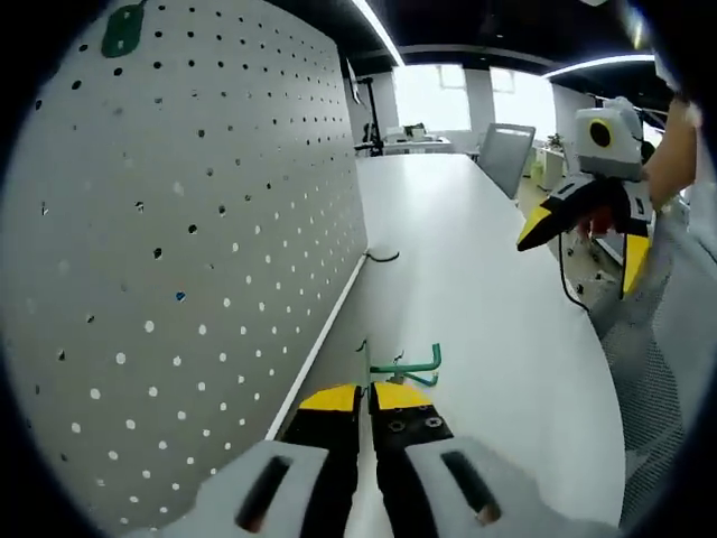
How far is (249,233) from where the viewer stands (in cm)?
15.3

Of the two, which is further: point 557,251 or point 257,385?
point 557,251

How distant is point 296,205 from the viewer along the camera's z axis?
20.7 centimetres

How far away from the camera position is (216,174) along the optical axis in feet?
0.38

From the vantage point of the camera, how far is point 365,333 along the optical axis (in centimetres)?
26.9

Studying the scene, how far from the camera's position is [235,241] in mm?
141

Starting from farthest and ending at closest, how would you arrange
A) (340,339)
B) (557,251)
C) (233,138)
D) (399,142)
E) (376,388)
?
(399,142), (557,251), (340,339), (233,138), (376,388)

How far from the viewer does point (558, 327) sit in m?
0.21

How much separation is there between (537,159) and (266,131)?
520.7cm

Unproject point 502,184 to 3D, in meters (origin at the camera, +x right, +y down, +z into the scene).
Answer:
(0.630, -0.399, 0.867)

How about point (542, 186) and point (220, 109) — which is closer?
point (220, 109)

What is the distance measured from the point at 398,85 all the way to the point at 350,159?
17.581 ft

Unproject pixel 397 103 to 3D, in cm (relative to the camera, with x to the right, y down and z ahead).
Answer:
(77.9, -369.1, 413.9)

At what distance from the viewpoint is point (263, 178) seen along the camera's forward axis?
0.16 metres

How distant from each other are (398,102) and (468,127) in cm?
162.8

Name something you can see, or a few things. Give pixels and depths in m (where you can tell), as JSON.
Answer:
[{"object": "green hook", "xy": [412, 368]}, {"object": "office chair", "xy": [509, 150], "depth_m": 0.821}, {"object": "white pegboard", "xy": [191, 248], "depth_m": 0.107}]

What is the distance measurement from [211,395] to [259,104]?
0.691 ft

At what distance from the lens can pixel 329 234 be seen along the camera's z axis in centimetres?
27.8
